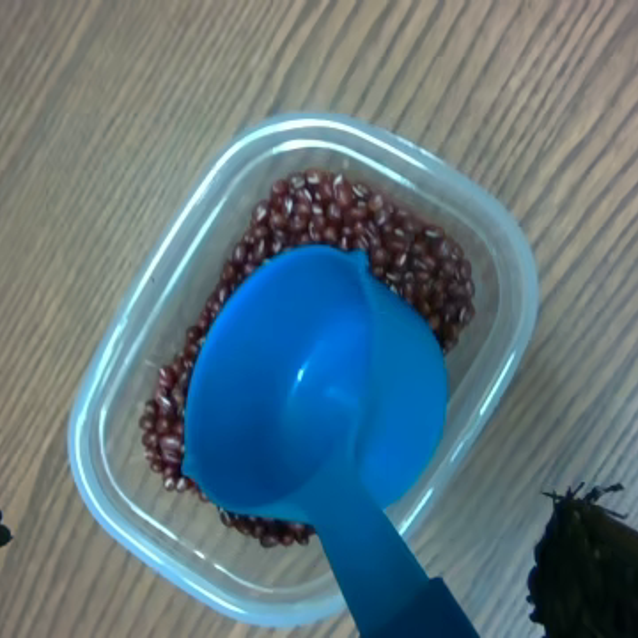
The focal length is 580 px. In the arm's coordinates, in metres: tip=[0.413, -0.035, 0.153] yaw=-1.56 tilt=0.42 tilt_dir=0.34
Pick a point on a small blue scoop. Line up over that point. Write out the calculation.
Small blue scoop: at (318, 381)
Spot straight below the gripper: (309, 421)
Gap right in the picture ≈ 0.002 m
Gap up in the picture ≈ 0.012 m
Picture right, in the arm's axes = (cos(yaw), sin(yaw)) = (cos(-1.56), sin(-1.56)) = (0.011, -1.000)
Picture up, in the arm's axes = (-sin(yaw), cos(yaw)) = (1.000, 0.011)
Move = gap right × picture right + gap up × picture up = 0.002 × (0.011, -1.000) + 0.012 × (1.000, 0.011) = (0.012, -0.002) m
New position = tip + move = (0.413, -0.035) + (0.012, -0.002) = (0.425, -0.037) m
Distance to move = √(0.012² + (-0.002)²) = 0.012 m
Lined up before the move (within 0.02 m)? 0.012 < 0.02, so yes
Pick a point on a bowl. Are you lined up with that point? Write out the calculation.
Bowl: at (270, 587)
Spot straight below the gripper: (309, 421)
Gap right in the picture ≈ -0.014 m
Gap up in the picture ≈ -0.059 m
Picture right, in the arm's axes = (cos(yaw), sin(yaw)) = (cos(-1.56), sin(-1.56)) = (0.011, -1.000)
Picture up, in the arm's axes = (-sin(yaw), cos(yaw)) = (1.000, 0.011)
Move = gap right × picture right + gap up × picture up = -0.014 × (0.011, -1.000) + (-0.059) × (1.000, 0.011) = (-0.059, 0.013) m
New position = tip + move = (0.413, -0.035) + (-0.059, 0.013) = (0.354, -0.022) m
Distance to move = √((-0.059)² + 0.013²) = 0.060 m
Lined up (within 0.02 m)? 0.060 ≥ 0.02, so no
